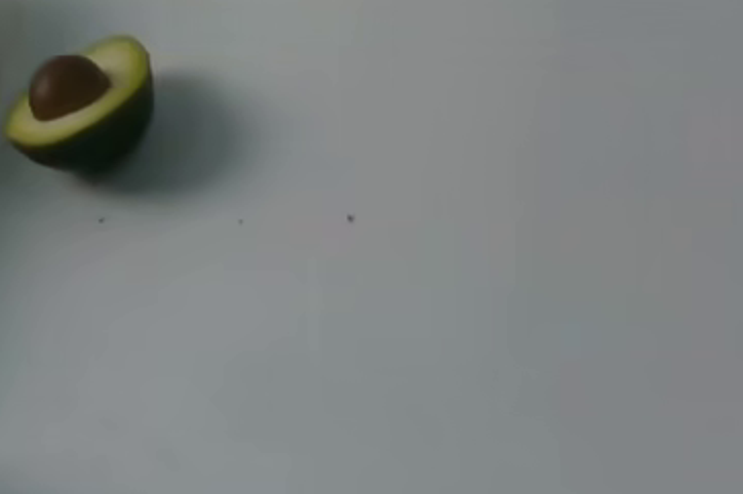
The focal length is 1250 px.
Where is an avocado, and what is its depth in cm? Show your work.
Pixel: (79, 105)
Opposite edges: (46, 166), (133, 40)
Size in the image = sqrt((133 - 46)^2 + (166 - 40)^2) = 153 px
True size: about 7.2 cm
Depth = focal length * true size / size in the image = 1250 * 7.2 / 153 = 58.8 cm
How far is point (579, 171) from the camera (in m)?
0.564
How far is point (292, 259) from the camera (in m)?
0.533
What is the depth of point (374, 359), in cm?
50.0
